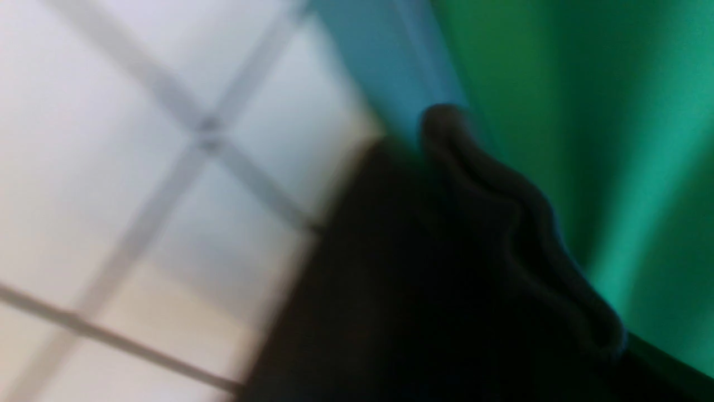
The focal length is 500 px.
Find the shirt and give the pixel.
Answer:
(502, 201)

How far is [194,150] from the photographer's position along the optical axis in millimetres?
97

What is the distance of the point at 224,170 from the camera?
0.339ft

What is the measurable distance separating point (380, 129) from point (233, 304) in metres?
0.066

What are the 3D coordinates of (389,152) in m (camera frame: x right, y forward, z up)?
(0.009, 0.149, 0.016)

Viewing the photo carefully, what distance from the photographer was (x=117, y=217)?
8.7 centimetres

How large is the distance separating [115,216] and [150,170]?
1.0 centimetres

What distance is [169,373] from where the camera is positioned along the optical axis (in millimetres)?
101

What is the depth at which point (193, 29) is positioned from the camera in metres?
0.098

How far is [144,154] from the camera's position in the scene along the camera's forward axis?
3.52 inches

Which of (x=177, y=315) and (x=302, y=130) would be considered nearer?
(x=177, y=315)

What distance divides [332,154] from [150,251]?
0.053m

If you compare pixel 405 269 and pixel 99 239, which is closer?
pixel 99 239

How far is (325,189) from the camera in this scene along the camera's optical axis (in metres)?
0.130

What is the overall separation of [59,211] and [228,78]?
0.042 meters

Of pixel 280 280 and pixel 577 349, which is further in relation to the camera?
pixel 280 280

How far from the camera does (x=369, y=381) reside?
0.132 meters

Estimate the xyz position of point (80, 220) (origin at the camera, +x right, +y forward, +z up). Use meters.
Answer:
(-0.045, 0.082, -0.002)
